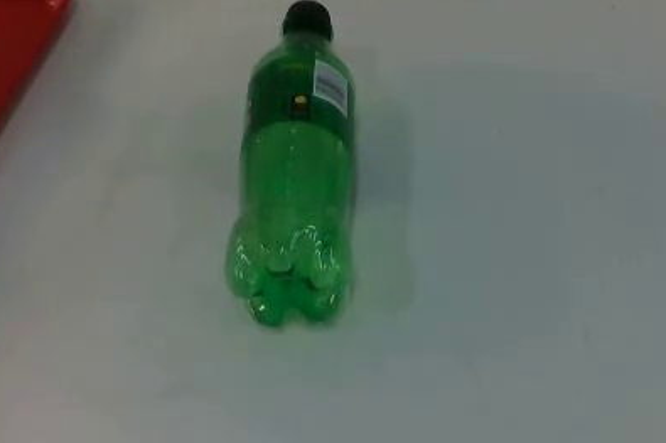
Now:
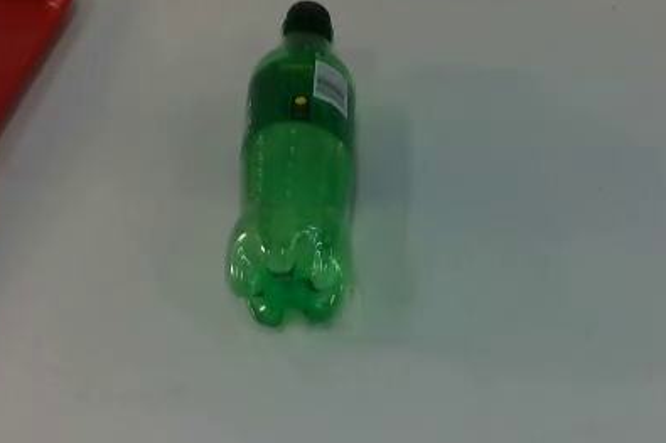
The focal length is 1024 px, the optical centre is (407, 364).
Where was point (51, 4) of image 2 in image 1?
[51, 3]
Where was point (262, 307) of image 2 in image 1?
[261, 306]
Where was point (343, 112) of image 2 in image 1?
[342, 110]
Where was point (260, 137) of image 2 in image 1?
[260, 136]
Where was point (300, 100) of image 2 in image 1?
[300, 99]
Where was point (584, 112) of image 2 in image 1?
[585, 110]
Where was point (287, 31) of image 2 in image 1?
[287, 30]
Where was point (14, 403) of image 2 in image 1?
[13, 403]
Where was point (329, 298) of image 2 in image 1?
[329, 297]
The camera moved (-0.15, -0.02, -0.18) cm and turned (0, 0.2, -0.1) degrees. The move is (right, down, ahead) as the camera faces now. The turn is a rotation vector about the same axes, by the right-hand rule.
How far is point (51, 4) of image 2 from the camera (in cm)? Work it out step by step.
Match in image 1: (51, 3)
Lens distortion: small
With the camera's turn undone = (51, 3) rotated by (0, -0.2, 0.1) degrees = (48, 2)
Disparity in x = 48 - 51 = -3 px, too small to triangulate
Estimated depth ≈ 70.7 cm
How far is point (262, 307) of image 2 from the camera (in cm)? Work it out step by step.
Match in image 1: (261, 306)
Lens distortion: small
With the camera's turn undone = (261, 306) rotated by (0, -0.2, 0.1) degrees = (257, 306)
Disparity in x = 257 - 262 = -5 px, too small to triangulate
Estimated depth ≈ 51.0 cm
